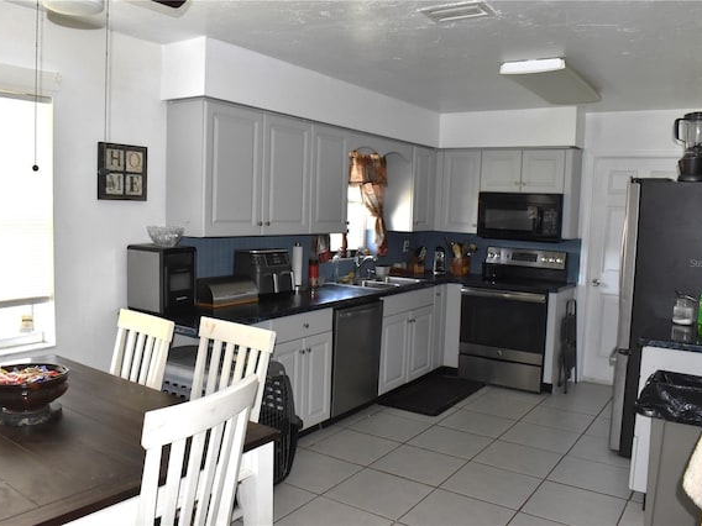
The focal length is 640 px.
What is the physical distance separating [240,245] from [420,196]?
2.11 m

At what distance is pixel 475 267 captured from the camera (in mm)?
6279

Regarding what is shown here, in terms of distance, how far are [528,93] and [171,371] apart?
10.9 ft

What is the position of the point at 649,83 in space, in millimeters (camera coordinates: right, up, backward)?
(2041, 1230, -4419)

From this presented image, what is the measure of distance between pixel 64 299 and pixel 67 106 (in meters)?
1.00

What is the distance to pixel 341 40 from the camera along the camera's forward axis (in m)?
3.48

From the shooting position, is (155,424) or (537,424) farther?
(537,424)

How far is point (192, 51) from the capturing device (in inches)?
142

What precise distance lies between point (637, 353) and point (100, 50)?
3584mm

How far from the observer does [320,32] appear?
3.35m

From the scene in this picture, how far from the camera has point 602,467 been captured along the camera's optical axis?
391 centimetres

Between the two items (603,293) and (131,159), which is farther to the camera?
(603,293)

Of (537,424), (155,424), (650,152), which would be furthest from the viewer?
(650,152)

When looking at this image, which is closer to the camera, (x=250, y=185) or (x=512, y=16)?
(x=512, y=16)

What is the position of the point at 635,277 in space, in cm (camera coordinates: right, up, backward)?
(174, -9, -395)

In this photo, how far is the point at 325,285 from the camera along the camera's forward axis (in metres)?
4.99

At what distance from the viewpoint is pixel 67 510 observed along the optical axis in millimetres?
1514

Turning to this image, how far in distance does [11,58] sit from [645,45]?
3.22 meters

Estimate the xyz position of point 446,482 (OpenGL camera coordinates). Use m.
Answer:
(0.54, -1.23, -3.60)

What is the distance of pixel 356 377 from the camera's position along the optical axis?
4548 mm

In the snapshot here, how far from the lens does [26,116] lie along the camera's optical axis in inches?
124

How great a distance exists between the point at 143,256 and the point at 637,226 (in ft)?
9.60

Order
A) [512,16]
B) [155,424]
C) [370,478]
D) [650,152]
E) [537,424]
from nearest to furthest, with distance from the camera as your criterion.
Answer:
[155,424] → [512,16] → [370,478] → [537,424] → [650,152]
